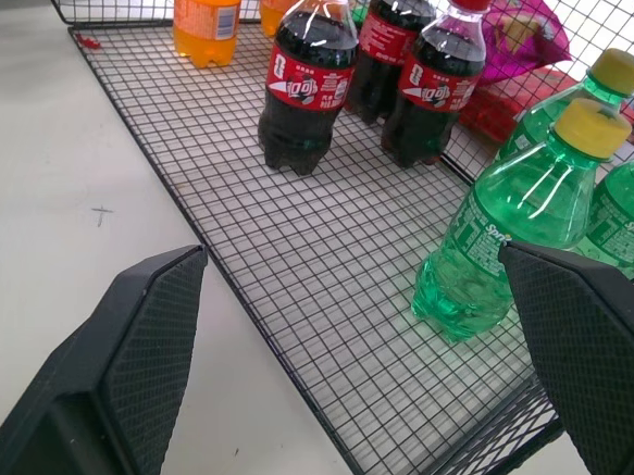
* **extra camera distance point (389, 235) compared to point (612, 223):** 68 mm
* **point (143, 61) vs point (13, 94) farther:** point (143, 61)
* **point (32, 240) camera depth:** 248 mm
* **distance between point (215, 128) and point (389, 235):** 175 mm
